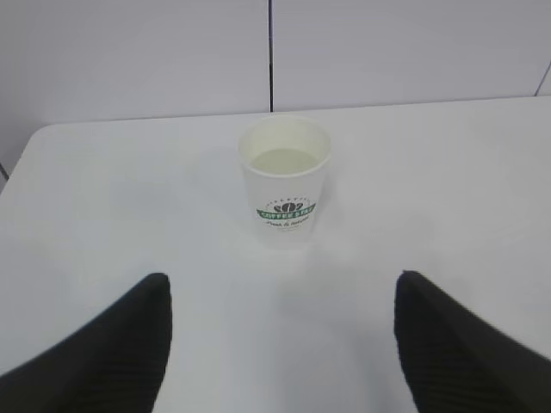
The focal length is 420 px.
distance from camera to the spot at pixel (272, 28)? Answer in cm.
50.2 centimeters
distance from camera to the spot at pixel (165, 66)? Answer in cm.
51.9 centimeters
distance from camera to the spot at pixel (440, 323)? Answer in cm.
8.8 centimeters
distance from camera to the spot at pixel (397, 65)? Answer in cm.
56.3 centimeters
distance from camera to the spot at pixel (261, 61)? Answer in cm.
53.0 centimeters
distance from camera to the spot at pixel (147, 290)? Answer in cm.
10.1 centimeters
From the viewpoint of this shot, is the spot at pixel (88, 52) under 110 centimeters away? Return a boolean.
true
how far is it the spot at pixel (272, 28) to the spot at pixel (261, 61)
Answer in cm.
4.3 centimeters
